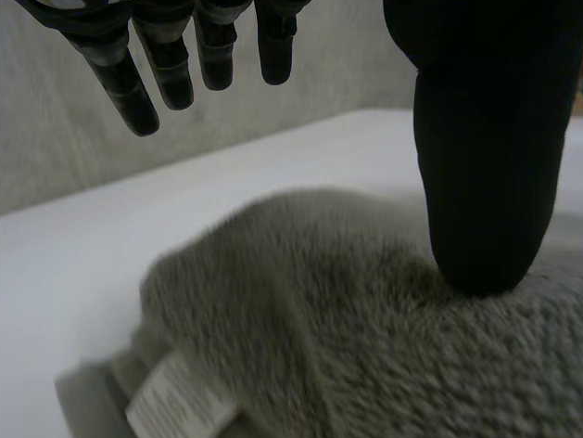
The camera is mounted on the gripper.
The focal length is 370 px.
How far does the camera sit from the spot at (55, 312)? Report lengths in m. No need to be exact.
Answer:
0.30 m
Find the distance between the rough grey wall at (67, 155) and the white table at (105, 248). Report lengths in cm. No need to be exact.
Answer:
25 cm
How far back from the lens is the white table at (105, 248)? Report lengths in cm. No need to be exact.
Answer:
39 cm
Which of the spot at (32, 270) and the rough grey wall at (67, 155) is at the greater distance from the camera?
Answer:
The rough grey wall at (67, 155)
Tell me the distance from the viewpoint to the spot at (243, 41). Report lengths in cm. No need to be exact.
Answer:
68 cm
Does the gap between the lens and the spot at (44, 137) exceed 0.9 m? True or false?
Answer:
False
